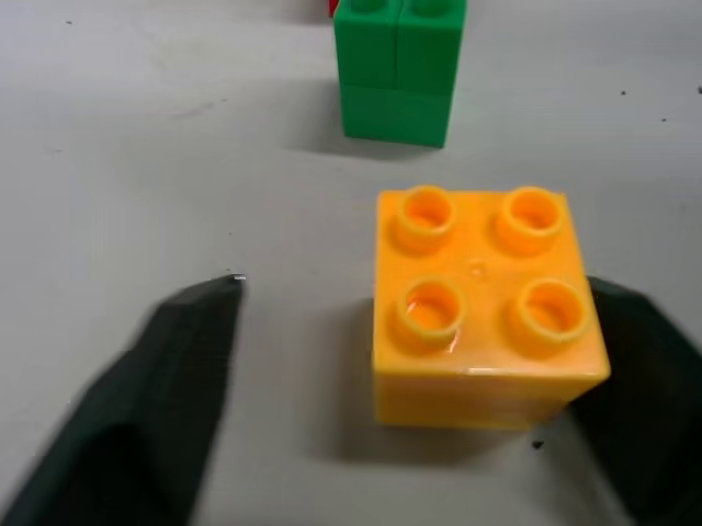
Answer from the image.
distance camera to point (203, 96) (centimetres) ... 16
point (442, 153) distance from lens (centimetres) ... 14
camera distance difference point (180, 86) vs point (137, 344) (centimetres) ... 10
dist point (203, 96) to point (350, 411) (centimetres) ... 13
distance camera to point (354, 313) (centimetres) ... 11
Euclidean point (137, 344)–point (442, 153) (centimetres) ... 11
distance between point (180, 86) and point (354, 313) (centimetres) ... 12
